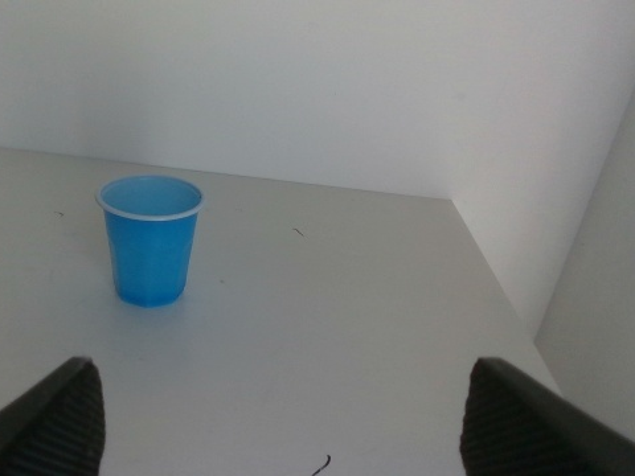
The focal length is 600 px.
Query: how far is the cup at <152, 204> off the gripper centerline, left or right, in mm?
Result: left by 80 mm
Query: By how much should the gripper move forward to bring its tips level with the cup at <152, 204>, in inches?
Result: ~12.1 in
